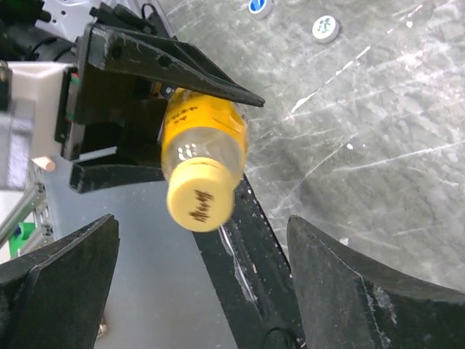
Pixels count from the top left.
Q1. A curtain drawn sideways across the camera's view hides the bottle located at (203, 129) sooner than the white cap located at (326, 28). Was it drawn from the right or left?
A1. left

Q2. Splitting the picture with one vertical line so the yellow cap located at (200, 199) and the white cap located at (326, 28) land on different sides, which side gets the white cap located at (326, 28): right or left?
A2. right

Q3. Pulled directly away from the camera, would the bottle located at (203, 129) lead the way ahead of the white cap located at (326, 28)?
A3. no

Q4. Compared with the white cap located at (326, 28), does the bottle located at (203, 129) have more room between it and the photo's bottom edge?
A4. no

Q5. If a sensor reports each object's distance from the lens in meters, which reading would be lower, the white cap located at (326, 28) or the bottle located at (203, 129)?
A5. the bottle

